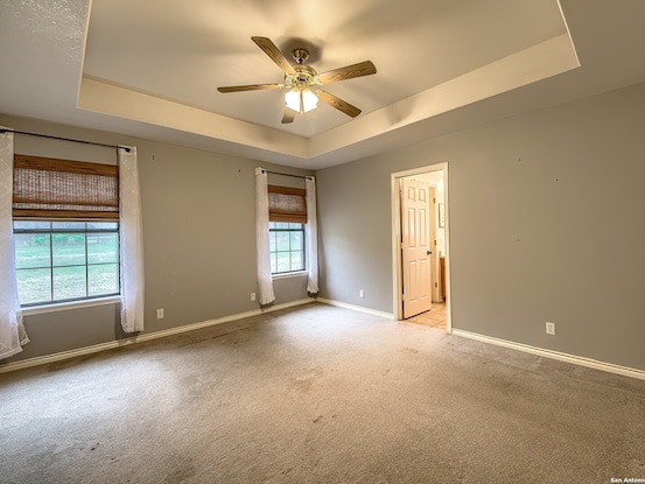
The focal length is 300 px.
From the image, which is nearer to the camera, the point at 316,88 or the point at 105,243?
the point at 316,88

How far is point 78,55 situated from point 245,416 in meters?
2.80

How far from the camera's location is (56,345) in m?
3.38

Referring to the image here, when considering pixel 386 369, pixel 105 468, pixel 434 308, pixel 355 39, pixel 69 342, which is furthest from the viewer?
pixel 434 308

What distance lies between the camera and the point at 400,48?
247 centimetres

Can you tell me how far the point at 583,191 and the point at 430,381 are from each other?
2.26 meters

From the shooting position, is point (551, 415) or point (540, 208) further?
point (540, 208)

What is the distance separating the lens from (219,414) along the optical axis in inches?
88.9

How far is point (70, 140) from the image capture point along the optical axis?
3454 millimetres

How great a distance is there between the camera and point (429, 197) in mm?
5208

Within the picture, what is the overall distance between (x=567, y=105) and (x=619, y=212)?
43.9 inches

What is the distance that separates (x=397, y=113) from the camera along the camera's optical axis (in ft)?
11.4

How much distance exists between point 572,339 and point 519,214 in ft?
4.34

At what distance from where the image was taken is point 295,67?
239 cm

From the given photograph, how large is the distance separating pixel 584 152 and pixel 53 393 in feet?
16.9

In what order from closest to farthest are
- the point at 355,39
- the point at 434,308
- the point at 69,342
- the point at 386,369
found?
1. the point at 355,39
2. the point at 386,369
3. the point at 69,342
4. the point at 434,308

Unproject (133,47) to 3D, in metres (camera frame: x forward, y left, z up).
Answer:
(2.48, 1.49, 1.55)

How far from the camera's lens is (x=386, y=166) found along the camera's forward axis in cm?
449

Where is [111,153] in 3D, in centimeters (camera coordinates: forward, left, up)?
(370, 248, 105)

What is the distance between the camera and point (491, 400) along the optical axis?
2.27m

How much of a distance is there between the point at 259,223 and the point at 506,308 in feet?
11.8

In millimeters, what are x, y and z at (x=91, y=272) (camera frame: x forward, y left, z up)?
(3673, 2687, -354)
